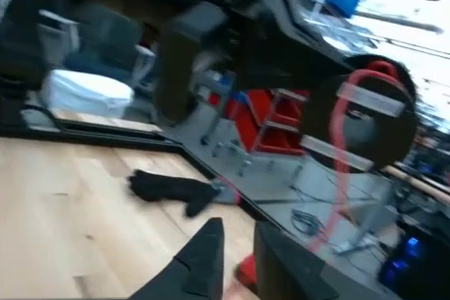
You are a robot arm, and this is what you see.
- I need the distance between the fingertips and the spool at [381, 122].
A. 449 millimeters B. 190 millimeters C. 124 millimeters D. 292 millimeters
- C
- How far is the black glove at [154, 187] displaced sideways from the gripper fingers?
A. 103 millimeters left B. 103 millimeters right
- A
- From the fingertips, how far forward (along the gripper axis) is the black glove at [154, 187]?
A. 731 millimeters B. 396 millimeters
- B
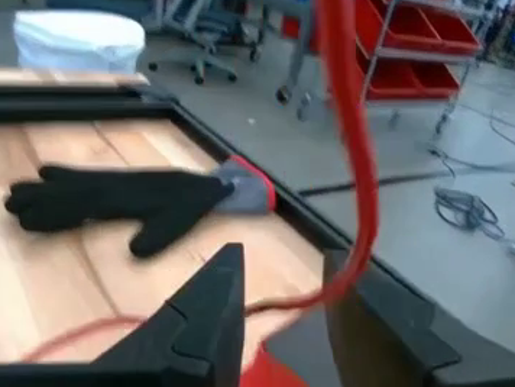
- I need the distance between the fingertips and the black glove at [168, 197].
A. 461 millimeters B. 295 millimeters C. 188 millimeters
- B
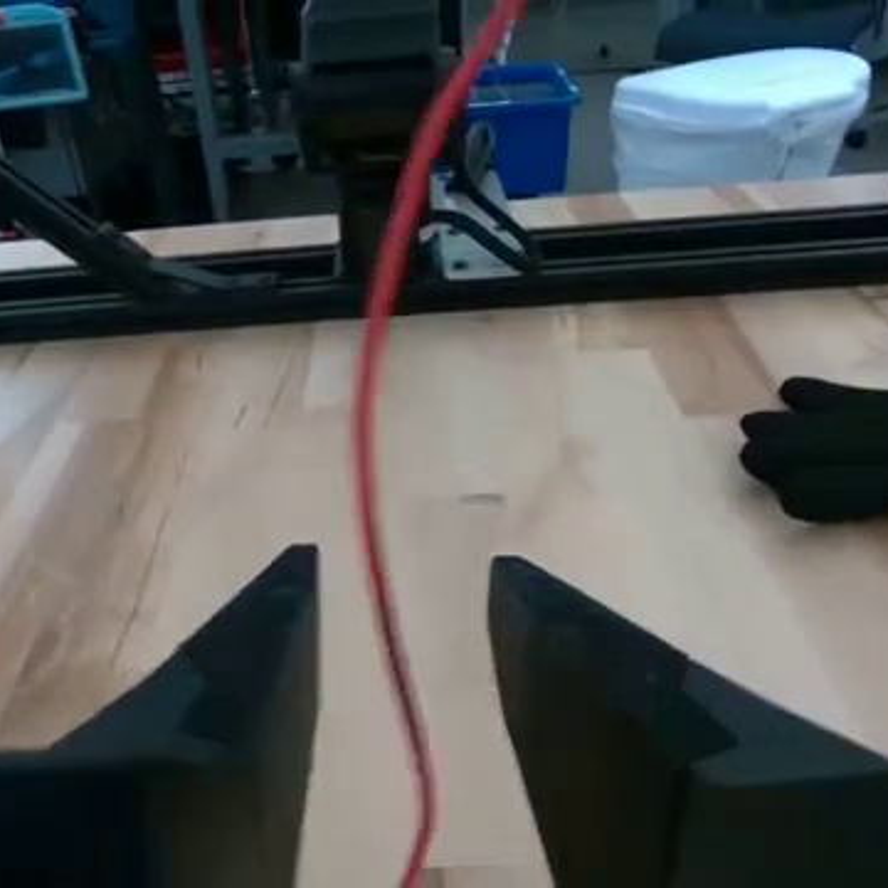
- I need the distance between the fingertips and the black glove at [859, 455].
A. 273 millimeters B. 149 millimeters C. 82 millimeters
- A
